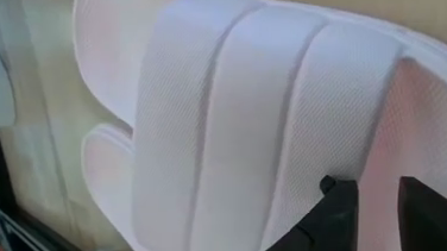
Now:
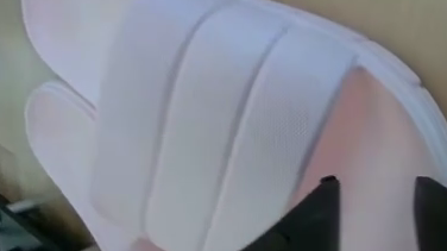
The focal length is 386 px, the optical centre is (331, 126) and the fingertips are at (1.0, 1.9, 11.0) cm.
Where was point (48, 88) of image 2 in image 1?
[99, 132]
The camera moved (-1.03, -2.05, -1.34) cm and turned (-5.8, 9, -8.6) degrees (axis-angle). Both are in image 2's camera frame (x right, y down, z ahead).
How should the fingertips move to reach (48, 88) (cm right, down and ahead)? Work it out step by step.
Match in image 1: (99, 132)
Lens distortion: small
Without the rotation = (99, 132) rotated by (5.8, -9, 8.6) degrees = (10, 47)
Shift in y = 47 − 88 = -41 px
Pixels from centre = 47 − 126 = -79 px
Depth = (focal length × move down − pixels from centre × move ahead) ÷ shift = (386 × (-2.05) − (-79) × (-1.34)) ÷ (-41) = (-791.3 − 105.86) ÷ (-41) = -897.16 ÷ (-41) = 21.9 cm
Right of the camera ≈ -16.3 cm
Down from the camera ≈ -2.2 cm
From the fingertips = (right, down, depth) − fingertips = (-16.3, -2.2, 21.9) − (1.0, 1.9, 11.0) = (-17.3, -4.1, 10.9) cm
Would closing now pinch that exact spot? no
